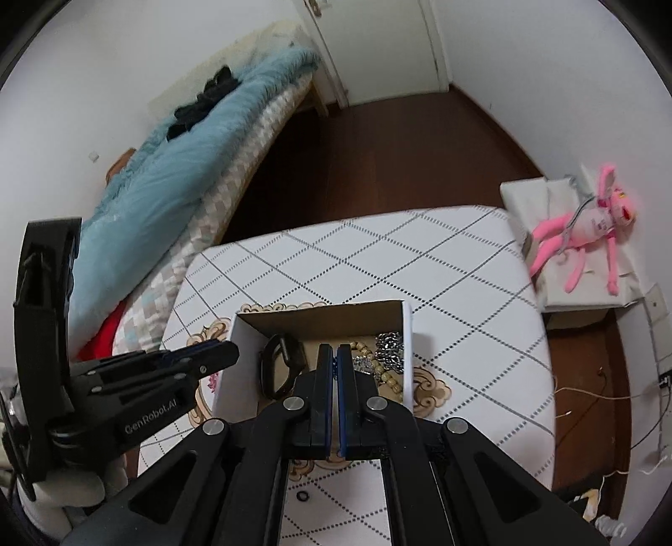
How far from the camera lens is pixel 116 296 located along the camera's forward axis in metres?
0.392

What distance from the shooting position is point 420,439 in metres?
0.062

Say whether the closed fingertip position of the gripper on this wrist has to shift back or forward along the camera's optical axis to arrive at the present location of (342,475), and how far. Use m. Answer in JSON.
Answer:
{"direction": "forward", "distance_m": 0.074}

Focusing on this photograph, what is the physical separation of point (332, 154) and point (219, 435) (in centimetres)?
150.8

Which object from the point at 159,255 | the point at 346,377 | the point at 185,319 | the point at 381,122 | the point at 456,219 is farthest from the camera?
the point at 381,122

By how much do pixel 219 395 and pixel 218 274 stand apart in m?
0.253

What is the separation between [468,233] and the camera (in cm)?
29.9

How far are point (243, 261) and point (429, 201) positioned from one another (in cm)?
81.3

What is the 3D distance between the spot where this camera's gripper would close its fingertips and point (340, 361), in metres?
0.020

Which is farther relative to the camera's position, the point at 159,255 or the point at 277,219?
the point at 277,219

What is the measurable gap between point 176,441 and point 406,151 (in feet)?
4.610

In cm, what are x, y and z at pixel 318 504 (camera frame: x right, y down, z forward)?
(-1.6, 22.0, 19.1)

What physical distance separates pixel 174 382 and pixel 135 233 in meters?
0.483

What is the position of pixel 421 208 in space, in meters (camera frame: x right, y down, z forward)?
(0.339, -0.298, 0.944)

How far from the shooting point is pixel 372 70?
1.457 metres

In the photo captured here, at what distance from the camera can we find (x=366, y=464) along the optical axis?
0.203 m

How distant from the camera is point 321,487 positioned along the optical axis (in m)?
0.201

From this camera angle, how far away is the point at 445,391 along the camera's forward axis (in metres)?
0.218

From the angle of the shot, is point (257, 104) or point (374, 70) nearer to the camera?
point (257, 104)

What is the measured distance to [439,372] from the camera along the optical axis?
0.229 metres

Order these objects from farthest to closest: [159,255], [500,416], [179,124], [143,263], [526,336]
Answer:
[179,124] > [159,255] > [143,263] > [526,336] > [500,416]

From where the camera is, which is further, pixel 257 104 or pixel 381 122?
pixel 381 122

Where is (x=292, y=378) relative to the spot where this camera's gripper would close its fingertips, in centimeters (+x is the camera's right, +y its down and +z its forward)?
(-4.5, 6.3, 13.3)

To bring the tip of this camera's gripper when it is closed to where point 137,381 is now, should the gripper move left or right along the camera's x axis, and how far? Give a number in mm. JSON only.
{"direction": "left", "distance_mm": 101}

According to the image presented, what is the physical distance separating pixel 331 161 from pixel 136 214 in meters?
1.120

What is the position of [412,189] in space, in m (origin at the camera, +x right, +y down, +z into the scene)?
(0.330, -0.407, 1.012)

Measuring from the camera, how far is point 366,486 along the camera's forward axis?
7.51 inches
